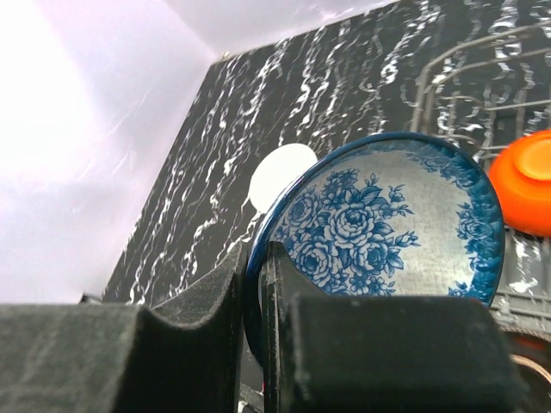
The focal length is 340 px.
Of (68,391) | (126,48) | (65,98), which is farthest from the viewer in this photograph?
(126,48)

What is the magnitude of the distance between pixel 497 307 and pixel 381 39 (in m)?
0.484

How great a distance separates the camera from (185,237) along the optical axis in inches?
26.73

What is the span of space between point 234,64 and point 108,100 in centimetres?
32.4

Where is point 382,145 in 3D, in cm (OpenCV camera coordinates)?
(4.7, -2.8, 14.9)

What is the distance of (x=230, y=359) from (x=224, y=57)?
0.976 meters

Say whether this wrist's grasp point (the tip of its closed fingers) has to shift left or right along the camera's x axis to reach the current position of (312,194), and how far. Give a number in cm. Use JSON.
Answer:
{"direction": "right", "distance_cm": 2.5}

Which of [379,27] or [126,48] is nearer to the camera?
[379,27]

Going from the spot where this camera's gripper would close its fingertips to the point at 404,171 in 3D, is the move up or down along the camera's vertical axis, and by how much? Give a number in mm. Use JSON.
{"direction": "up", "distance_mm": 35}

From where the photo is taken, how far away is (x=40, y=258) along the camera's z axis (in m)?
0.722

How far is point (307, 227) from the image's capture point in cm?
16.8

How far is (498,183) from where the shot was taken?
333 millimetres

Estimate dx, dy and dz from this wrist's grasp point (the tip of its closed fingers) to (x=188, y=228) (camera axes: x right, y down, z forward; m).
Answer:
(-0.171, 0.021, 0.539)

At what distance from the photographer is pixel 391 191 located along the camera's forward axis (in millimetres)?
167

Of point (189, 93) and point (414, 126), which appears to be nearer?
point (414, 126)

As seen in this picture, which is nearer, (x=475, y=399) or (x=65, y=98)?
(x=475, y=399)

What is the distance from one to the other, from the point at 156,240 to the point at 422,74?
23.57 inches

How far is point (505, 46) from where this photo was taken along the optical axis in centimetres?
45.1

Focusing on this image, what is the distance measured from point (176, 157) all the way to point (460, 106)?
2.086ft

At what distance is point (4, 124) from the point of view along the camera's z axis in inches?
25.64

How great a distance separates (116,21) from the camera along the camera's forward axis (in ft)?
2.537

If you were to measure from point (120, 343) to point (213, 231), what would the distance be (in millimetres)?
614

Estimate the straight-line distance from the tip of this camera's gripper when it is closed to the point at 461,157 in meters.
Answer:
0.106

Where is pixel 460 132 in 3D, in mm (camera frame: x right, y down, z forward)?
(238, -101, 435)

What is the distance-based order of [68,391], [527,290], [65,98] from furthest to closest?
[65,98] → [527,290] → [68,391]

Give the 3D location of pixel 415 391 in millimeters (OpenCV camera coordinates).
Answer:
(12, 16, 29)

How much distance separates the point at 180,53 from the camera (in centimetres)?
89.9
